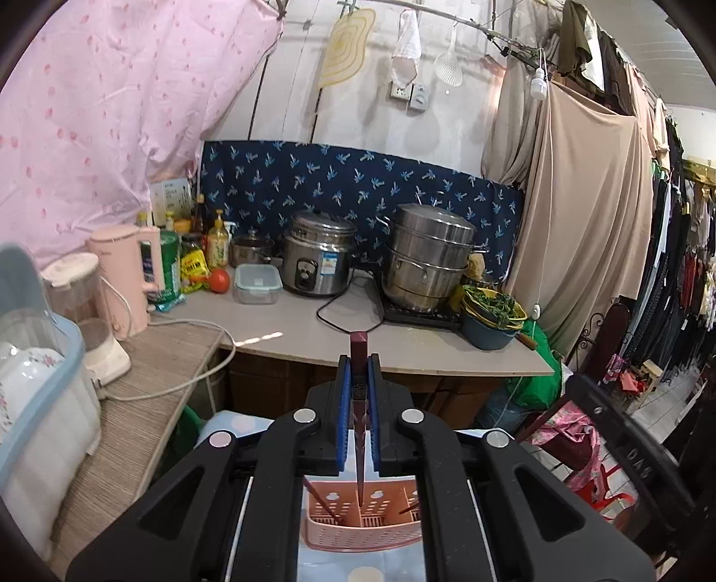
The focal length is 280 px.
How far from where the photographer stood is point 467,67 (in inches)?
36.46

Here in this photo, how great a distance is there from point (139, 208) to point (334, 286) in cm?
73.5

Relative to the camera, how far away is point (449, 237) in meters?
0.777

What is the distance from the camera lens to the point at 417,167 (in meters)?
1.022

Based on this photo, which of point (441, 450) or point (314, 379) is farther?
point (314, 379)

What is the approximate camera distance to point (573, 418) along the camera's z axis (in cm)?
81.8

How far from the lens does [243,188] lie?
102.8 centimetres

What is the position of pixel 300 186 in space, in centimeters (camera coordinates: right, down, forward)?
(-23.6, -41.9, 103.3)

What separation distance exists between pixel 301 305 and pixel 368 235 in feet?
1.499

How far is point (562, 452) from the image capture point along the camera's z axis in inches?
30.19

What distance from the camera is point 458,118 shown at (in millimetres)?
1045

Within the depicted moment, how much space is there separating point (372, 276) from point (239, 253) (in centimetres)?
57.3

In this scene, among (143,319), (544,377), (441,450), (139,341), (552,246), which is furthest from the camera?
(552,246)

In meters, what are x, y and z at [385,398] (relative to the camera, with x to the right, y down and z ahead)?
(0.009, 0.038, 0.091)

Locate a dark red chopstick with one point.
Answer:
[359,403]

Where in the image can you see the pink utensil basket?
[358, 532]

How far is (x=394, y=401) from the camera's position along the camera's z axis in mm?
90

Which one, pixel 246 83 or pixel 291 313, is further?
pixel 246 83

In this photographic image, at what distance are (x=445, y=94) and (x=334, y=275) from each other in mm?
986
